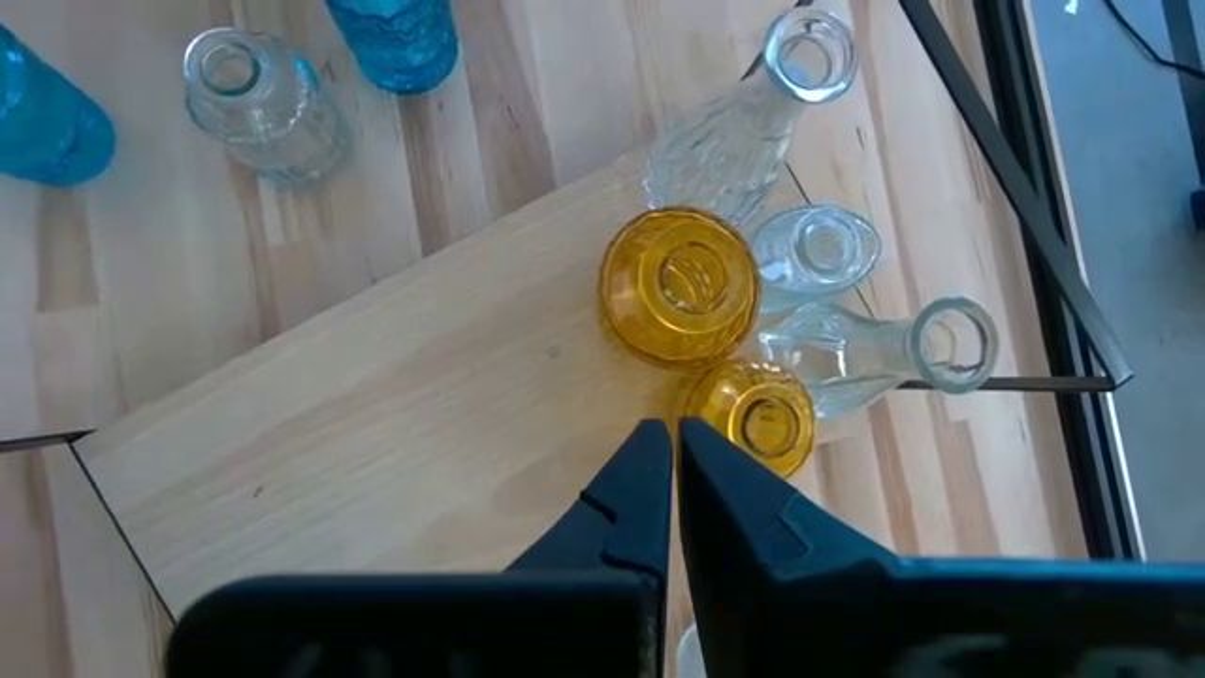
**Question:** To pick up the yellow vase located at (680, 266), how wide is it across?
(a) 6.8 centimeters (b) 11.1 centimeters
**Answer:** a

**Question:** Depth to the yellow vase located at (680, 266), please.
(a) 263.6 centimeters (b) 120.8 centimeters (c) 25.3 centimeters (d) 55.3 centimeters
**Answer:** c

